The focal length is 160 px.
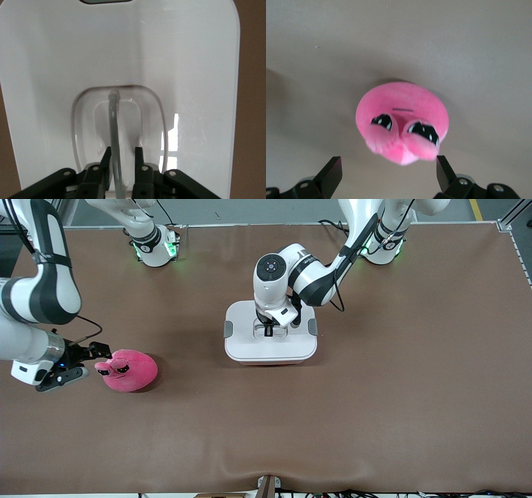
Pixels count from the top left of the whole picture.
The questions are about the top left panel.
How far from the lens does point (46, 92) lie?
0.168 metres

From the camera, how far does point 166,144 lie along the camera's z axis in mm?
175

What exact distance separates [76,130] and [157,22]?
138 millimetres

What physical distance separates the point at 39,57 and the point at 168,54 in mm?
128

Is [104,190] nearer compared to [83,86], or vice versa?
[104,190]

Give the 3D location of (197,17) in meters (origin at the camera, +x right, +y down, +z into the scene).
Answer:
(0.058, -0.078, 0.147)

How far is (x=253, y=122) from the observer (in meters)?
0.167

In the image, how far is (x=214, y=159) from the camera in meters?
0.174

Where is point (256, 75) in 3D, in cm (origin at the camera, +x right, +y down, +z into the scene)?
(12.0, -2.5, 15.7)

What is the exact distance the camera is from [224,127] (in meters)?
0.166

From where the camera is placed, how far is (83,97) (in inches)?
6.71

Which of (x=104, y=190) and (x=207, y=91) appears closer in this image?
(x=104, y=190)

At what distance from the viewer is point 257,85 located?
15.9 cm

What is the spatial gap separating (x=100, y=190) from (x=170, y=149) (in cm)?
9.8

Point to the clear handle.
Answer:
(114, 137)

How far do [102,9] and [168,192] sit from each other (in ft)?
0.521

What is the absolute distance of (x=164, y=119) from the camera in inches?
6.67

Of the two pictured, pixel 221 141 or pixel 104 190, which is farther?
pixel 221 141
